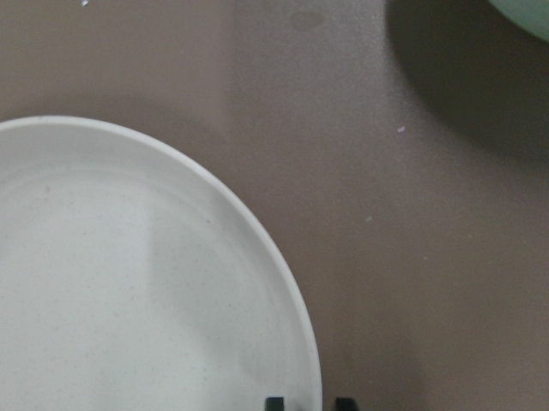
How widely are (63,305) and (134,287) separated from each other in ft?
0.113

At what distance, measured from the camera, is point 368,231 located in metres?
0.157

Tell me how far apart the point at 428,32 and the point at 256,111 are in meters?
0.073

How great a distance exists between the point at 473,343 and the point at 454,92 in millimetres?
97

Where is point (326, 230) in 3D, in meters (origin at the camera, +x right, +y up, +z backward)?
(0.021, -0.011, -0.159)

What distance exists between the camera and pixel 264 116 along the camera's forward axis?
0.162 metres

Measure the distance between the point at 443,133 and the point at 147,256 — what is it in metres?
0.130

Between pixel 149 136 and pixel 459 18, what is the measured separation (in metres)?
0.127

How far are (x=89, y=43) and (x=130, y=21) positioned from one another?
0.069 ft

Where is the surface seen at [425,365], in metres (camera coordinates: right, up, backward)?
(0.059, -0.064, -0.155)

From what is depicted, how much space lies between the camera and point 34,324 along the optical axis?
0.176m

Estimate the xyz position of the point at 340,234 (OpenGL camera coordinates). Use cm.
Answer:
(2.7, -1.2, -15.9)

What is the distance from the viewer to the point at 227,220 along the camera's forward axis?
0.157 m

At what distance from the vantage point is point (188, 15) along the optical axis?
16.6 centimetres

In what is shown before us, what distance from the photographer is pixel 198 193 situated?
0.157m

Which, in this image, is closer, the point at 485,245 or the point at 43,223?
the point at 485,245

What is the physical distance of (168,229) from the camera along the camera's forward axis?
16.6 centimetres

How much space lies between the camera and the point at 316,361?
150mm

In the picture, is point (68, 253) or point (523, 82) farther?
point (68, 253)

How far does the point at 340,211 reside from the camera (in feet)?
0.519
